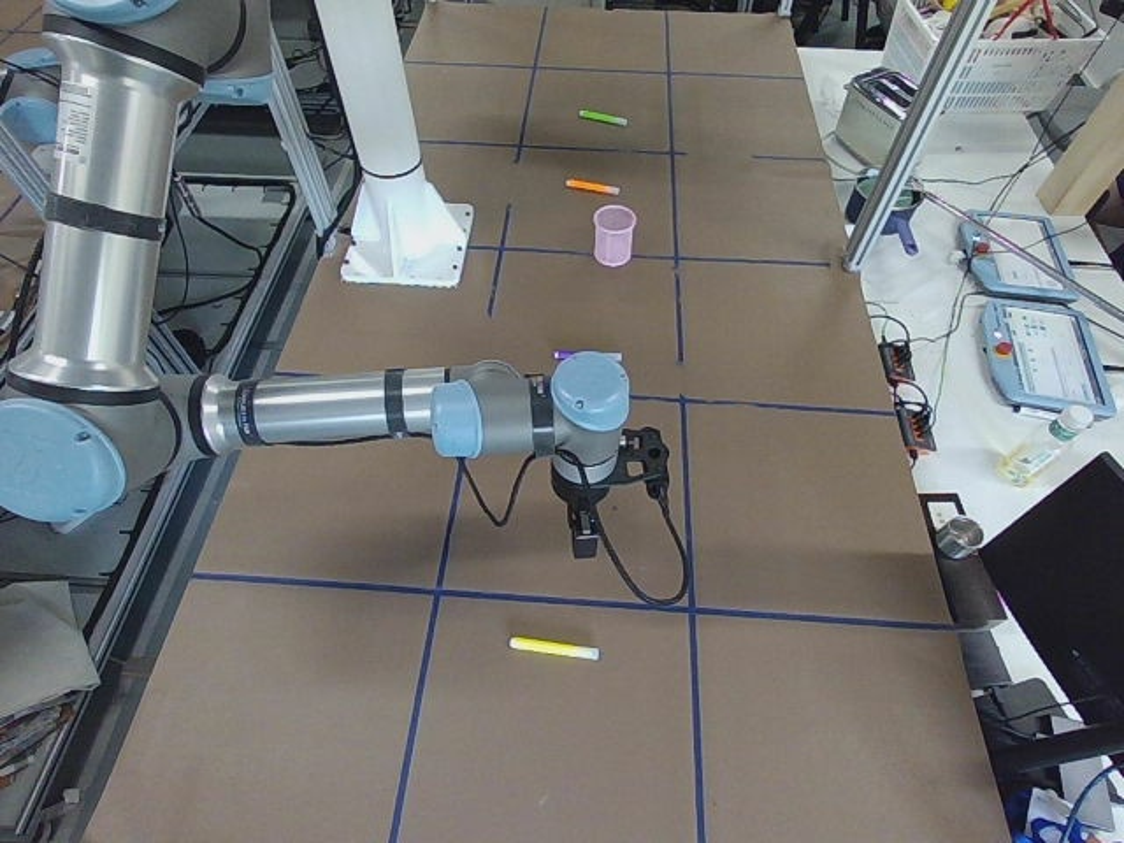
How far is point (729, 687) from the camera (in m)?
0.944
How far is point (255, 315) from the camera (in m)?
2.372
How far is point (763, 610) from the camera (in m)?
1.007
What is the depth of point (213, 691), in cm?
94.1
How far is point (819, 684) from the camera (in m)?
0.946
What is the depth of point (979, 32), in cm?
100.6
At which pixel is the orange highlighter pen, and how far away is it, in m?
(573, 183), 1.614 m
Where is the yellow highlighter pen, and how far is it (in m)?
(527, 645), 0.971 m
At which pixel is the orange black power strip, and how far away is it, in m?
(915, 420), 1.291 m
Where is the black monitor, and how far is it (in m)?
(1056, 571), 0.860 m
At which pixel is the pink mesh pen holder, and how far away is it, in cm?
(613, 236), 138.3 cm
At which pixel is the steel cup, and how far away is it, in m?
(961, 536), 1.095 m
